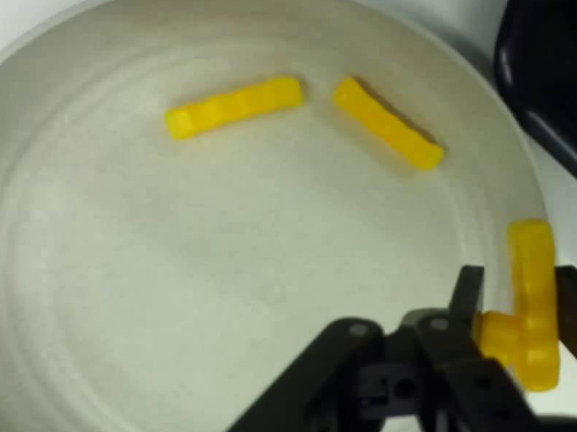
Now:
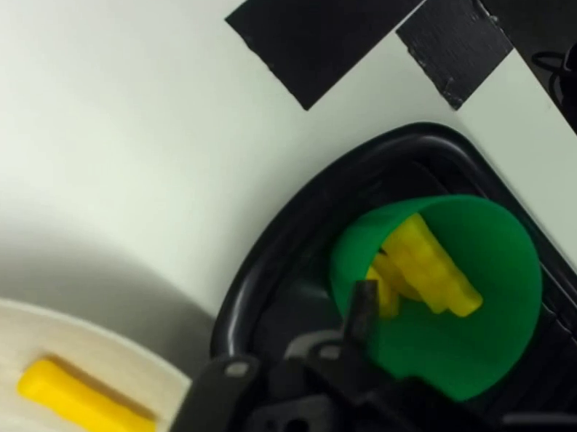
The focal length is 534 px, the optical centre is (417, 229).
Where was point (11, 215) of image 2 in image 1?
out of view
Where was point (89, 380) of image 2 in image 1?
[382, 103]
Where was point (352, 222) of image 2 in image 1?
out of view
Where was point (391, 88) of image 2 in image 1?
out of view
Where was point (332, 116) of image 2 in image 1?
out of view
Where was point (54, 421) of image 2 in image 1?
[359, 140]
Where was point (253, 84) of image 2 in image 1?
out of view
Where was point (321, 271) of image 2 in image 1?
out of view
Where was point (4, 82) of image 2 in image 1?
out of view
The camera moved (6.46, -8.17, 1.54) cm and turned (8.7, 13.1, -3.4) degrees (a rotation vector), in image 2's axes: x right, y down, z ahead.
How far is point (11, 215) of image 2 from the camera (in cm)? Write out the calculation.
In image 1: out of view, so can't triangulate
Estimated depth ≈ 20.2 cm
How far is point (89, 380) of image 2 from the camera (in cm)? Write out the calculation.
In image 1: (382, 103)
Lens distortion: small
Corrected for the turn = (382, 103) rotated by (-8.7, -13.1, 3.4) degrees = (263, 178)
Parallax in y = 178 - 380 = -202 px
Pixels from centre = 178 - 229 = -51 px
Depth = (focal length * move down - pixels from centre * move ahead) / parallax = (534 * (-8.17) - (-51) * 1.54) / (-202) = (-4362.78 - (-78.54)) / (-202) = -4284.24 / (-202) = 21.2 cm
